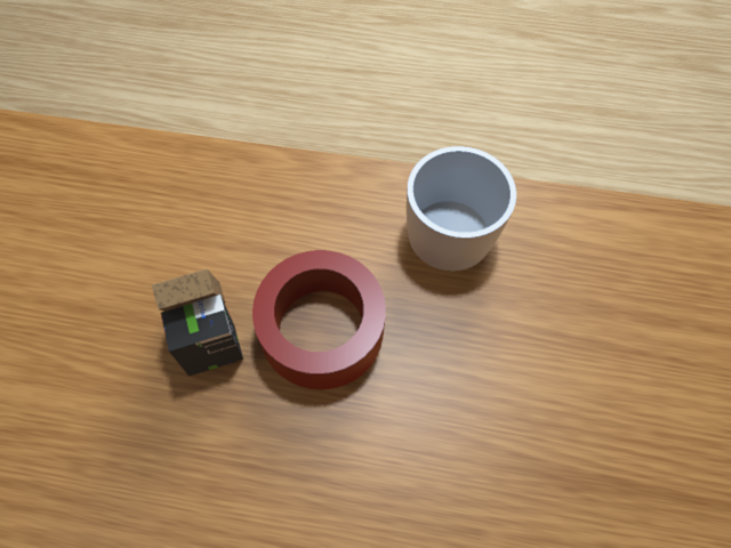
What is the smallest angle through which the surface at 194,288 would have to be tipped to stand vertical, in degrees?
70°
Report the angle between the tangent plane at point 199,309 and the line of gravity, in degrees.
90°
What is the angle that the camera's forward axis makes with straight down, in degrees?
26°
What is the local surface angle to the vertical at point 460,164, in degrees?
3°
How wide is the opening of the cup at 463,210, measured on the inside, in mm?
84 mm
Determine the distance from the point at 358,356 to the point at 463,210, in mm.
201 mm
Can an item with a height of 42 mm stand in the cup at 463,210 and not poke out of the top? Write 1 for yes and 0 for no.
1
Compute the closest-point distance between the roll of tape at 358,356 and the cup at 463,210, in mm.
56 mm
